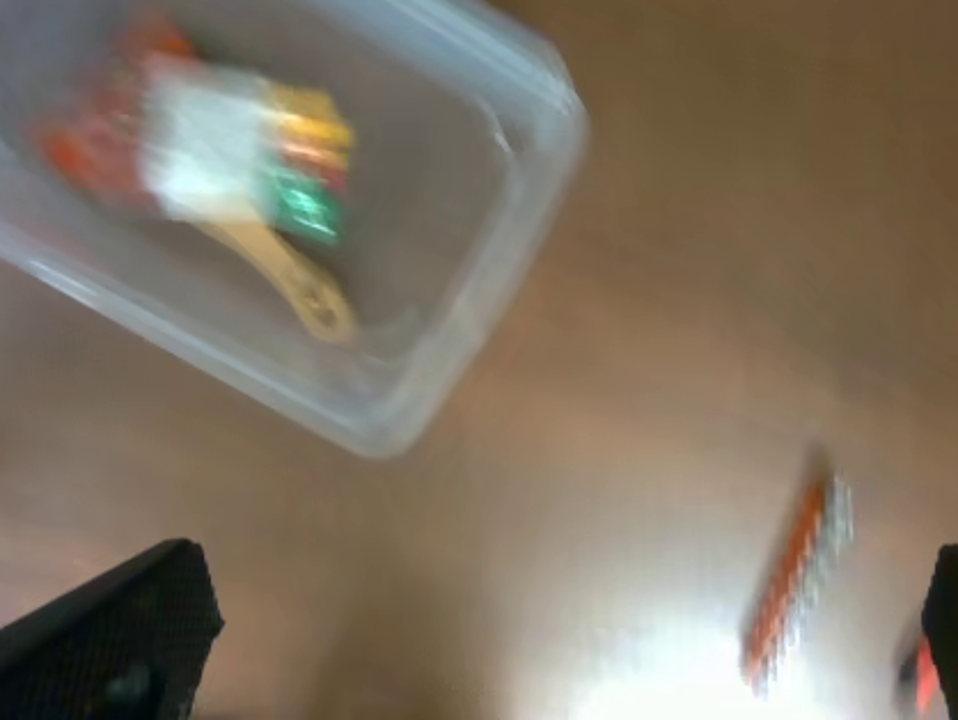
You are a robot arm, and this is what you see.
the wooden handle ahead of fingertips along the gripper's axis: 30 cm.
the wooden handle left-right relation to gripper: Left.
